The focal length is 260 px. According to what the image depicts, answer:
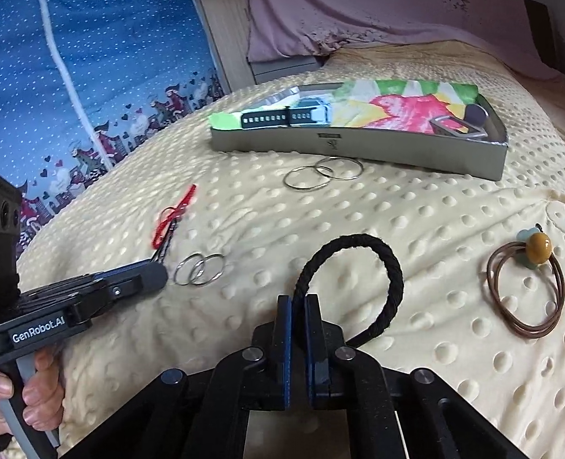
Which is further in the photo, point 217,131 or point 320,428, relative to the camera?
point 217,131

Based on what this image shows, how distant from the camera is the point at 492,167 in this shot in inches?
6.18

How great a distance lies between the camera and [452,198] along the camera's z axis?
153 millimetres

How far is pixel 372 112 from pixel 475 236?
278 millimetres

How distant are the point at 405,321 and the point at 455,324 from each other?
1.00 inches

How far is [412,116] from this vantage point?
30.7 cm

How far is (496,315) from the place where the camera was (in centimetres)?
8.8

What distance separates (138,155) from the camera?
43.2 centimetres

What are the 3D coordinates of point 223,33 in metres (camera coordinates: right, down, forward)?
(-0.349, -1.114, 1.140)

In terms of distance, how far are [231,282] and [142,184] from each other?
24.0 cm

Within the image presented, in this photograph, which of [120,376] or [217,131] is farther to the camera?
[217,131]

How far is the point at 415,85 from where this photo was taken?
33.8 centimetres

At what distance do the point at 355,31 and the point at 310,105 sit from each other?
1186mm

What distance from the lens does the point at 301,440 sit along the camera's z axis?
75mm

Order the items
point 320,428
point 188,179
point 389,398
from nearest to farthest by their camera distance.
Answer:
point 389,398 → point 320,428 → point 188,179

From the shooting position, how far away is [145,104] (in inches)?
33.53

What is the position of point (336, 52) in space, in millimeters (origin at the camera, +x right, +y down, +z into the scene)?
(267, -916, 1095)

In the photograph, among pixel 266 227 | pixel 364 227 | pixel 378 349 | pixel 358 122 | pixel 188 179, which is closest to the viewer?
pixel 378 349

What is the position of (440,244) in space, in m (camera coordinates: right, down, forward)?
(0.090, 0.008, 0.129)

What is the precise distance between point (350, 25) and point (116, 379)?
1567 millimetres

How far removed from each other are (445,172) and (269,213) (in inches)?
6.13

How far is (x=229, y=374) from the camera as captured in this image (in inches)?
2.48

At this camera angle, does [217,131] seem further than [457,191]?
Yes
